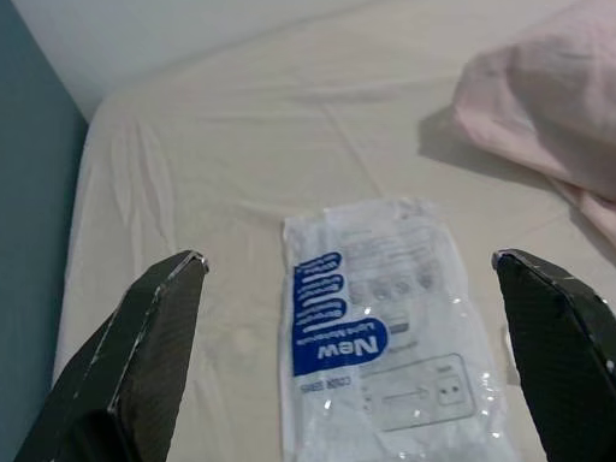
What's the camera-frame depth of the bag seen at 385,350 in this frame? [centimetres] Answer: It's 42.4 centimetres away.
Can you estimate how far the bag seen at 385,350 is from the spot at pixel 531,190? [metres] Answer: Straight line: 0.223 metres.
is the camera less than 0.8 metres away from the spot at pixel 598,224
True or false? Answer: True.
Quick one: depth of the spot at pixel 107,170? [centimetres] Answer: The camera is 70.4 centimetres from the spot at pixel 107,170.
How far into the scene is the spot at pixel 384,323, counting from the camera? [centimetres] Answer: Estimated at 43.9 centimetres.
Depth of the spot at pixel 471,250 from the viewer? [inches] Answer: Depth: 18.4 inches.
